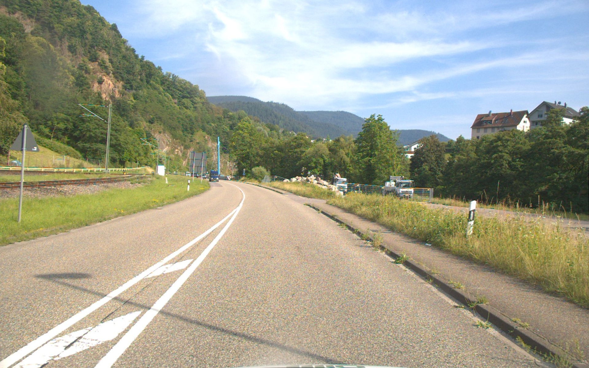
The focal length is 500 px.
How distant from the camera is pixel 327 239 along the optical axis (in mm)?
13685

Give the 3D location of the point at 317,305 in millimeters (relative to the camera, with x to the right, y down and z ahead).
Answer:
(237, 1508, 6291)

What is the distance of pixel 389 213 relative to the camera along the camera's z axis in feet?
60.5

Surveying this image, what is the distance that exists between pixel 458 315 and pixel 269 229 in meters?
10.5

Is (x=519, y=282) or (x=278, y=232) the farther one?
(x=278, y=232)

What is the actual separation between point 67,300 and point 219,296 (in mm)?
1916

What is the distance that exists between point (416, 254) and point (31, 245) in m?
8.56

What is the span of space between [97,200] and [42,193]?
3.64 metres

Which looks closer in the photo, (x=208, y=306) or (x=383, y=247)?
(x=208, y=306)

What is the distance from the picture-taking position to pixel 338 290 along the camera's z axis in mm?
7281

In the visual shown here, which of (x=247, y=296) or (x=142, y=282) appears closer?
(x=247, y=296)

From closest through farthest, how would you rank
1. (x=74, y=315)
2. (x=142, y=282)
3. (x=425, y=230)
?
(x=74, y=315)
(x=142, y=282)
(x=425, y=230)

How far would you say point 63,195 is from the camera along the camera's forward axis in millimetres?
22867

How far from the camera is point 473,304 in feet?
20.5

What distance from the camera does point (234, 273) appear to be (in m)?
8.38

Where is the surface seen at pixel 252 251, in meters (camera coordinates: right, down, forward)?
(-1.05, 1.50, 11.00)

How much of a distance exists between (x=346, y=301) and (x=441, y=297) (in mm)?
1356

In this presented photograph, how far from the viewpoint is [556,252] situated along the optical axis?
7.63m

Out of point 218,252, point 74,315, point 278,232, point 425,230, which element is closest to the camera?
point 74,315

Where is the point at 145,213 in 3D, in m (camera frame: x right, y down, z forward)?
(-6.79, 1.37, 21.89)

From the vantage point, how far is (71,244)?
11.7 meters

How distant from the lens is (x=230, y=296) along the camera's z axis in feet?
22.3

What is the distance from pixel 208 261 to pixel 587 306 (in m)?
6.34
